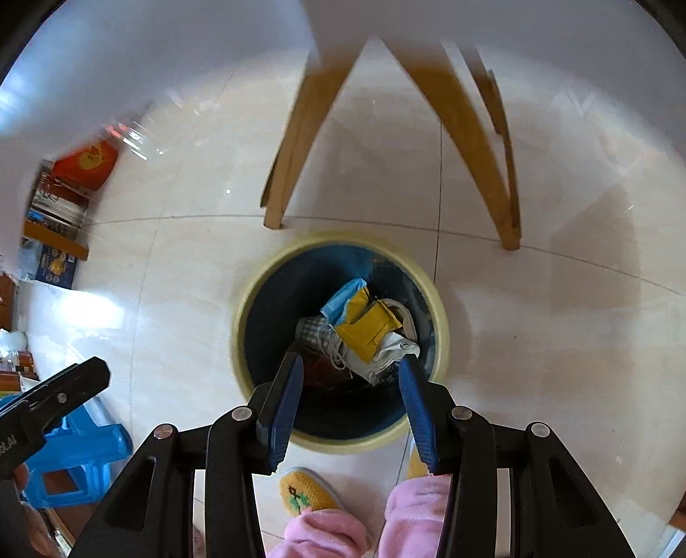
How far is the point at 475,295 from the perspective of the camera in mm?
480

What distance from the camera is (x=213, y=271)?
0.602m

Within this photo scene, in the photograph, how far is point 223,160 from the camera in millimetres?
681

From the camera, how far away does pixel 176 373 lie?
1.852ft

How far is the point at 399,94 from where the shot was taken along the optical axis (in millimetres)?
625

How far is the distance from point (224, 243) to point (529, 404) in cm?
76.9

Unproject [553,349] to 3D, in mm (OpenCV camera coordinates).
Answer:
(432, 139, 421)

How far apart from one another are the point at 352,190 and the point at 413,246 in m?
0.182

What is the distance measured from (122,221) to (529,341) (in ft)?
4.148

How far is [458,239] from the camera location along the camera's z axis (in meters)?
0.509

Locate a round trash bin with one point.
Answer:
(443,333)

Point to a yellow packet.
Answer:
(371, 330)

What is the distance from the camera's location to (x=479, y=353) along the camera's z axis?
456 millimetres

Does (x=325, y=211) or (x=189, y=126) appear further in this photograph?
(x=189, y=126)

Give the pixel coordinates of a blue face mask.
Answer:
(342, 301)

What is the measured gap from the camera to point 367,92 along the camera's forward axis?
2.115 feet

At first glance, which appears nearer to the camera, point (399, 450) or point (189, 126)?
point (399, 450)

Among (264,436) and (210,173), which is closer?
(264,436)

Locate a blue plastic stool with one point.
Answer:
(85, 448)

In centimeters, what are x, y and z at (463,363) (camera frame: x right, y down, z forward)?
(22.6, 15.7, 45.9)

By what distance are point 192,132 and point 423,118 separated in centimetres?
76.6
